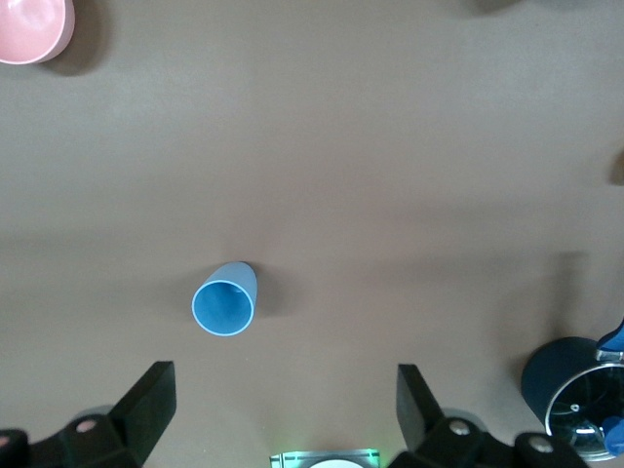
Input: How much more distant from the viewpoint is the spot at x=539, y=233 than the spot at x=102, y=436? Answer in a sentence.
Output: It's 18.2 in deeper.
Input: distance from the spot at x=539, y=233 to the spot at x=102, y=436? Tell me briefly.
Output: About 24.1 in apart.
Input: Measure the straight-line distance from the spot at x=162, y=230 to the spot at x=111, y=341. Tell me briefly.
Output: Around 8.4 in, point to point.
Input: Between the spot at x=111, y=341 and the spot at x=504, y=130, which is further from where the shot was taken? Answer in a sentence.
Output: I'd go with the spot at x=111, y=341.
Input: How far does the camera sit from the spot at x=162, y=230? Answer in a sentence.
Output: I'd estimate 22.0 in.
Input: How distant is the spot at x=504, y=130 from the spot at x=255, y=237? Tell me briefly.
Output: Roughly 15.2 in.
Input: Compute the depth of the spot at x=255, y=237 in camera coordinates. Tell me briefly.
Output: Roughly 22.1 in from the viewpoint.
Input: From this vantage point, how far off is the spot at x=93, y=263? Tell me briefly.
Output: Looks like 22.5 in.
